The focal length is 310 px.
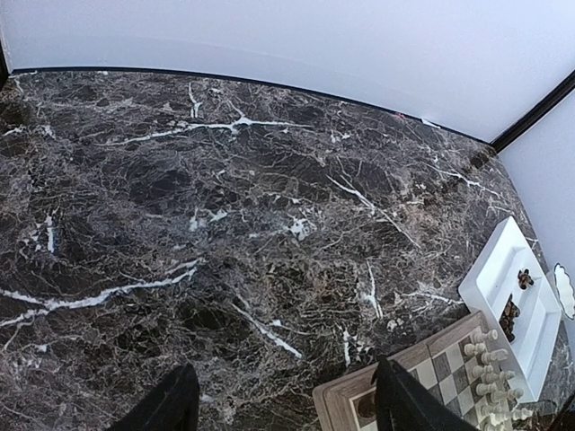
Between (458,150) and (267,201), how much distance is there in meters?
0.513

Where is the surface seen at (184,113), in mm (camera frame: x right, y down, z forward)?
(-122, -132, 367)

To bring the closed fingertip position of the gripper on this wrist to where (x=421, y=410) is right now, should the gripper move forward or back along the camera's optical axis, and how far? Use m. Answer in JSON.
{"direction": "back", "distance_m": 0.033}

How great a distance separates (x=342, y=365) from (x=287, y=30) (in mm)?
446

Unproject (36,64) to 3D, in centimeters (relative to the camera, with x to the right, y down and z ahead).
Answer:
(-36.8, -23.1, 32.4)

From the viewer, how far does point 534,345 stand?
16.50 inches

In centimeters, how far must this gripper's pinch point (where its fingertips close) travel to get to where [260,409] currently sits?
19.2

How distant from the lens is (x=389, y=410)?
0.079 metres

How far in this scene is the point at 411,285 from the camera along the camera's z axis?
0.372 m

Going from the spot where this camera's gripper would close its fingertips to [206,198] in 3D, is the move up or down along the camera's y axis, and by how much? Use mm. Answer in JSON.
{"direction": "up", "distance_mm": 73}

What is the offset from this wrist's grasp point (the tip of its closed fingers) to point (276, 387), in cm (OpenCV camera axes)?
(-0.6, 10.4, 16.4)

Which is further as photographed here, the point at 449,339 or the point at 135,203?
the point at 449,339

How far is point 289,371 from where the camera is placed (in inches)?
10.56

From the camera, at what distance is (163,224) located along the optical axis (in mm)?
291

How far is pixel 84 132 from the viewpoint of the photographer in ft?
0.988

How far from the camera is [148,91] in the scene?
362mm

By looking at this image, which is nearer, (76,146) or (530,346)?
(76,146)

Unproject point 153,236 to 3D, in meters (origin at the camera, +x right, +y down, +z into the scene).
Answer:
(-0.123, 0.019, 0.282)

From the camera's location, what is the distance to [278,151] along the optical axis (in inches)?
15.47

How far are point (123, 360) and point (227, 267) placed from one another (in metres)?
0.134

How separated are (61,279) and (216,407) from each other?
180 millimetres

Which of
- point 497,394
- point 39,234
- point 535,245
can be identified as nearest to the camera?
point 39,234

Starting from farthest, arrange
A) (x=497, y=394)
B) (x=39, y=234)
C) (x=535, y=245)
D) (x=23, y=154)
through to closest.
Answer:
(x=535, y=245) → (x=497, y=394) → (x=23, y=154) → (x=39, y=234)

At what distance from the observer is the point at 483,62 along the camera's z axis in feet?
1.603

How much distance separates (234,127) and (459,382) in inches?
17.08

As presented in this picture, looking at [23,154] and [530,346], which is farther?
[530,346]

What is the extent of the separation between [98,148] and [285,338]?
0.286 meters
